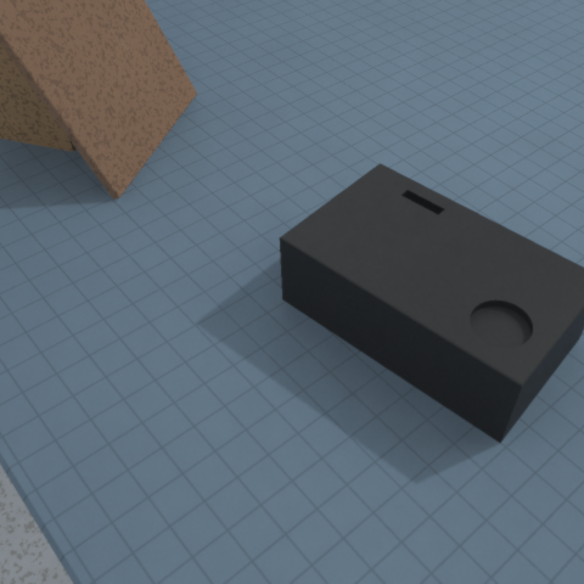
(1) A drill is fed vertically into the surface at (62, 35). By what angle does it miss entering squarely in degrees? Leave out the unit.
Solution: 66
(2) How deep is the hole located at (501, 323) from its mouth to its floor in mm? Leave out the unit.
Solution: 3
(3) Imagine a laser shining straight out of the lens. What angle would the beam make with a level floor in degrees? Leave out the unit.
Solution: 47
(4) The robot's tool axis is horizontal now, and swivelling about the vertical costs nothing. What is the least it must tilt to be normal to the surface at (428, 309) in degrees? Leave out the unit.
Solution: 90
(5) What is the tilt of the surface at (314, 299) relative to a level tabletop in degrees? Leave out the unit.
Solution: 90
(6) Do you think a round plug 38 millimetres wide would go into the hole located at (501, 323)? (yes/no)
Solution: no
